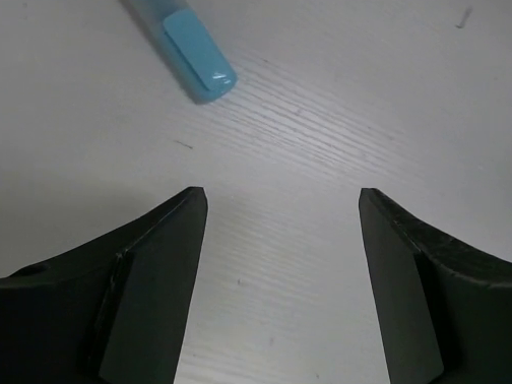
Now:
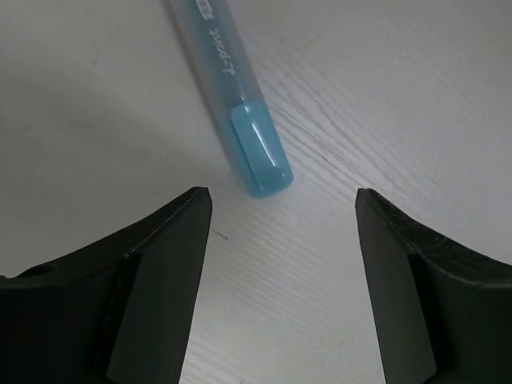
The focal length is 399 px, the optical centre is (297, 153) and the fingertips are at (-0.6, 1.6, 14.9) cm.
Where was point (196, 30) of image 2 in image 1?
out of view
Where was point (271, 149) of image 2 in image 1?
[215, 60]
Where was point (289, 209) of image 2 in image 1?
[240, 106]
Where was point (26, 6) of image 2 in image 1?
out of view
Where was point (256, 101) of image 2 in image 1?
[184, 10]
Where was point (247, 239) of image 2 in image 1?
[211, 142]
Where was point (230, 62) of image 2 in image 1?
out of view
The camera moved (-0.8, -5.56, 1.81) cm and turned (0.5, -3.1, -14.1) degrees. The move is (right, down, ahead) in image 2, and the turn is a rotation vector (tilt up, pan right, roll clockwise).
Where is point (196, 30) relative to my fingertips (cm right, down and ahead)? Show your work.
In image 1: out of view, so can't triangulate
Depth ≈ 17.1 cm
Right of the camera = (x - centre x) × depth / focal length = (196 - 297) × 17.1 / 399 = -4.3 cm
Down from the camera = (y - centre y) × depth / focal length = (30 - 153) × 17.1 / 399 = -5.3 cm
From the fingertips = (right, down, depth) - fingertips = (-4.3, -5.3, 17.1) - (-0.6, 1.6, 14.9) = (-3.7, -6.9, 2.2) cm
Between the fingers? no
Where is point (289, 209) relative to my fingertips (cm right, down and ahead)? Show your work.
In image 1: (240, 106)
Lens distortion: small
Without the rotation = (240, 106) rotated by (-0.5, 3.1, 14.1) degrees = (274, 100)
Shift in y = 100 - 209 = -109 px
Pixels from centre = 100 - 153 = -53 px
Depth = (focal length × move down - pixels from centre × move ahead) / shift = (399 × (-5.56) - (-53) × 1.81) / (-109) = (-2218.44 - (-95.93)) / (-109) = -2122.51 / (-109) = 19.5 cm
Right of the camera = (x - centre x) × depth / focal length = (289 - 297) × 19.5 / 399 = -0.4 cm
Down from the camera = (y - centre y) × depth / focal length = (209 - 153) × 19.5 / 399 = 2.7 cm
From the fingertips = (right, down, depth) - fingertips = (-0.4, 2.7, 19.5) - (-0.6, 1.6, 14.9) = (0.2, 1.1, 4.6) cm
Between the fingers? no
